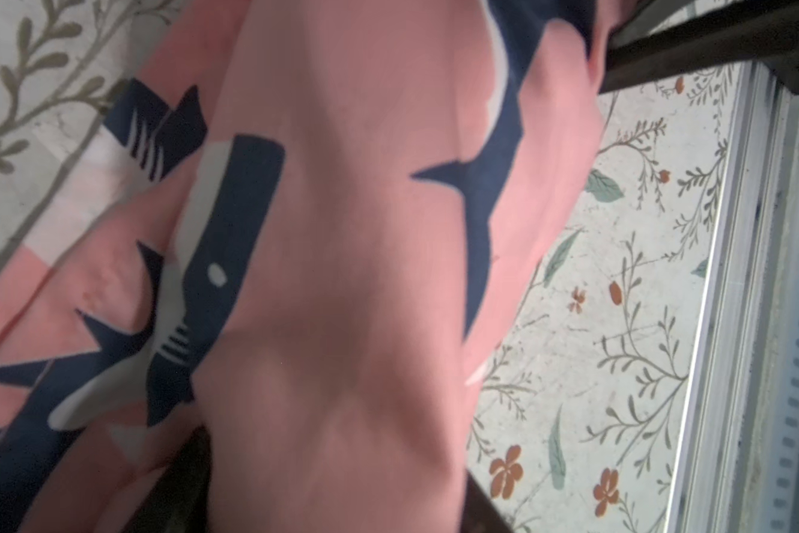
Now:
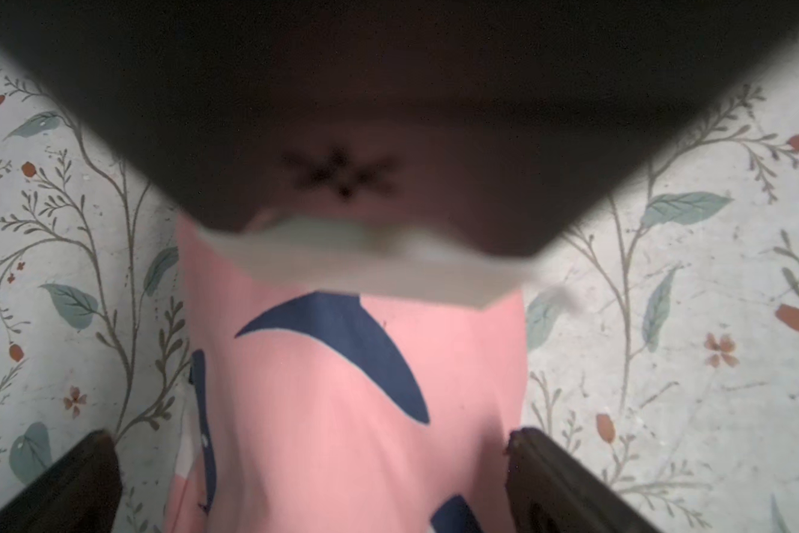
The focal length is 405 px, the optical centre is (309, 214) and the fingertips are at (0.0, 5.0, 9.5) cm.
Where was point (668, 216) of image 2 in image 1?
[592, 187]
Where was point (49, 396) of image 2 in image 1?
out of view
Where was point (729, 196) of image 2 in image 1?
[623, 192]
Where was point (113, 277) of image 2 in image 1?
out of view
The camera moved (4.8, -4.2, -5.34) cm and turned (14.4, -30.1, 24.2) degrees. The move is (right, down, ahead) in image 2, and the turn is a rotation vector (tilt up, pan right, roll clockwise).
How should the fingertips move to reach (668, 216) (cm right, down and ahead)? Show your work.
In image 1: (592, 187)
Lens distortion: small
Without the rotation = (592, 187) rotated by (-14.4, 30.1, -24.2) degrees = (1074, 33)
Disparity in x = 1074 - 668 = 406 px
Pixels from centre = 1074 - 309 = 765 px
Depth = (focal length * move right - pixels from centre * move ahead) / disparity = (405 * 4.8 - 765 * (-5.34)) / 406 = (1944 - (-4085.1)) / 406 = 6029.1 / 406 = 14.9 cm
Right of the camera = (x - centre x) * depth / focal length = (668 - 309) * 14.9 / 405 = 13.2 cm
Down from the camera = (y - centre y) * depth / focal length = (216 - 214) * 14.9 / 405 = 0.1 cm
Offset = (right, down, depth) - fingertips = (13.2, 0.1, 14.9) - (0.0, 5.0, 9.5) = (13.2, -4.9, 5.4) cm
Would the fingertips close on that exact spot? no
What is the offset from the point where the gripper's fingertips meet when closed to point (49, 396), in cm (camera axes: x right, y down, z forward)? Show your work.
In image 1: out of view, so can't triangulate
Estimated depth: about 17.2 cm
Right of the camera: about -11.1 cm
Down from the camera: about 7.2 cm
Offset = (right, down, depth) - fingertips = (-11.1, 7.2, 17.2) - (0.0, 5.0, 9.5) = (-11.1, 2.2, 7.7) cm
Would the fingertips close on that exact spot? no
